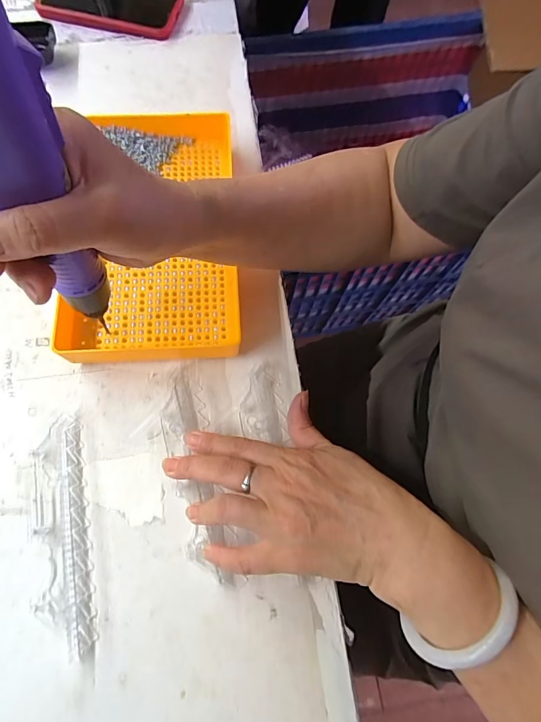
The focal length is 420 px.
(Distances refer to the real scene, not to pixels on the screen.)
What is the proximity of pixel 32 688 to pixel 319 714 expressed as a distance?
0.194 meters

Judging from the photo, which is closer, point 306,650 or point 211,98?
point 306,650

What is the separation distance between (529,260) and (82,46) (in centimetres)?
53.3

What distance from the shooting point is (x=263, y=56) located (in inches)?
37.24

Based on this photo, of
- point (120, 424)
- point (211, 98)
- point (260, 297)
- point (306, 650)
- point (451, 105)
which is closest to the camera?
point (306, 650)

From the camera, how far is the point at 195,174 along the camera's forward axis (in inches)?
16.31

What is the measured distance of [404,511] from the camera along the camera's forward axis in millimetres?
262

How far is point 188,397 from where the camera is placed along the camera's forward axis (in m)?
0.346

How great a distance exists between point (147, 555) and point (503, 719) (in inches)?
9.23

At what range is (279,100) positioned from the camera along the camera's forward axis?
1.067m

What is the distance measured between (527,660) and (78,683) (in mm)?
276

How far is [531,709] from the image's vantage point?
9.16 inches

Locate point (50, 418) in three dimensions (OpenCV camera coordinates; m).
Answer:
(-0.180, 0.046, 0.331)

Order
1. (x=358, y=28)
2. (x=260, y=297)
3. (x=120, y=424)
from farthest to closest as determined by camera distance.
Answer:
(x=358, y=28) > (x=260, y=297) > (x=120, y=424)

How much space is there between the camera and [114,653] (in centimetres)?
28.8

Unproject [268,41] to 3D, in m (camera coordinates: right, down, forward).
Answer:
(-0.006, -0.724, 0.923)

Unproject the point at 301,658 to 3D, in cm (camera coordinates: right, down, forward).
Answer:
(2.1, 20.6, 29.6)

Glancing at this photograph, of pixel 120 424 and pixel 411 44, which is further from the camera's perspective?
pixel 411 44

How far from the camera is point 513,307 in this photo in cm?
23.0

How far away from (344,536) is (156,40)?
561 millimetres

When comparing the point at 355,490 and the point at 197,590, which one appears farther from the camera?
the point at 197,590

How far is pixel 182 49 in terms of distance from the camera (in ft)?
1.549

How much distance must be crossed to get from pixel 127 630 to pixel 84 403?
17.0 cm
